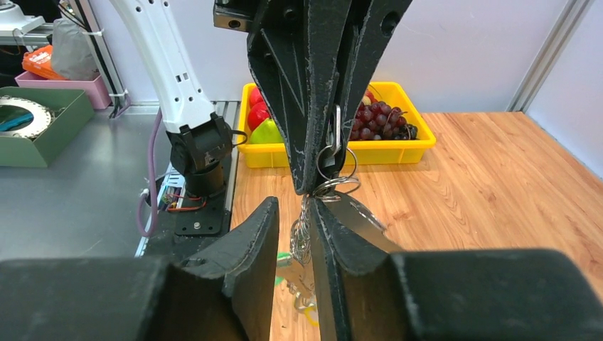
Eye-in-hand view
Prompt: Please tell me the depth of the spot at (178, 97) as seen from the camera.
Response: Somewhere near 0.400 m.

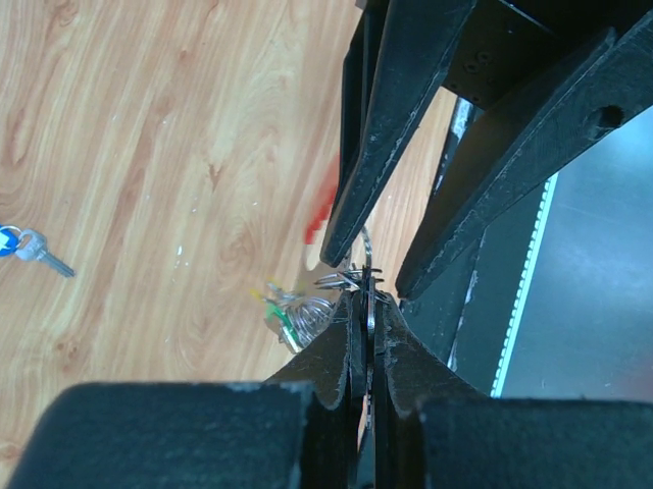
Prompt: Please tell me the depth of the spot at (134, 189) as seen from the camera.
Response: Somewhere near 0.406 m.

